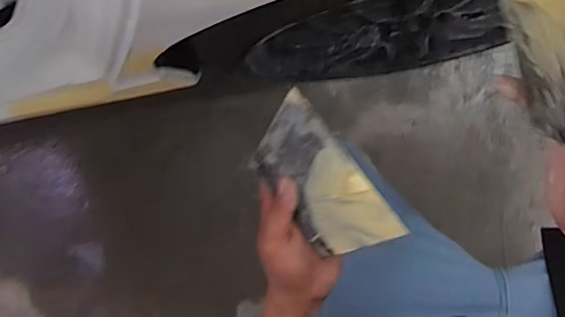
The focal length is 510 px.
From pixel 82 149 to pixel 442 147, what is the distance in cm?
84.5

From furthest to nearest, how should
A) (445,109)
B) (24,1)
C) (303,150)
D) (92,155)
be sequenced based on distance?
(92,155) > (445,109) > (24,1) > (303,150)

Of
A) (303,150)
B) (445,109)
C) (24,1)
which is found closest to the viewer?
(303,150)

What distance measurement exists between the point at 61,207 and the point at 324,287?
100.1 centimetres

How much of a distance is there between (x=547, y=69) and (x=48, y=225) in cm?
125.4

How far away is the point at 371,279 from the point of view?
0.614 m

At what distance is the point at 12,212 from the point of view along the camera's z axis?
4.316 feet

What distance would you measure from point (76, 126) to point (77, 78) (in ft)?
1.475

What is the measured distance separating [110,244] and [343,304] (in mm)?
816

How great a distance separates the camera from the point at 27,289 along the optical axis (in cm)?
133.0

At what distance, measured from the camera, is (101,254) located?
1.294 metres

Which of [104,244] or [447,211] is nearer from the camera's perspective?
[447,211]

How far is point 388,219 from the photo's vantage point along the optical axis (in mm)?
407

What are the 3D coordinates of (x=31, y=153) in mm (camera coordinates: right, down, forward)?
(-628, -12, 1271)

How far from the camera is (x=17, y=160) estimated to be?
4.240 feet

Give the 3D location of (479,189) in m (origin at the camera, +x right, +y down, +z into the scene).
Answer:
(0.395, 0.062, 1.016)

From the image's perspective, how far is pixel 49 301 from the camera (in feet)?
4.289

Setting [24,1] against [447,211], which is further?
[447,211]

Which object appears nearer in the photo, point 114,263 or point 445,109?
point 445,109

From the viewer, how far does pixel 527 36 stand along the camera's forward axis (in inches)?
13.49

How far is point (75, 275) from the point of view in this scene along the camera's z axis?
4.268ft

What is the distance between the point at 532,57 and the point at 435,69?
0.709 metres

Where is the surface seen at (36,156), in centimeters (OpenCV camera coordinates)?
(-61.3, -0.6, 126.8)
